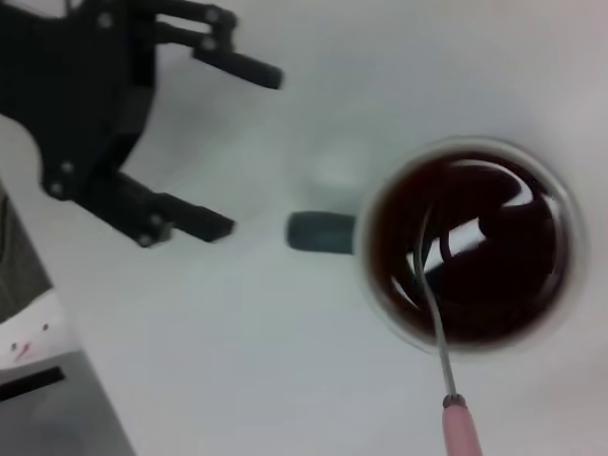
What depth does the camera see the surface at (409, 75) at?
33.5cm
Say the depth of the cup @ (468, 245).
30.7cm
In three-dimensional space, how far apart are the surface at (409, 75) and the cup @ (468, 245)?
8.9cm
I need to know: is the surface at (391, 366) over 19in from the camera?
nope
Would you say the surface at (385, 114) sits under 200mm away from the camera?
nope
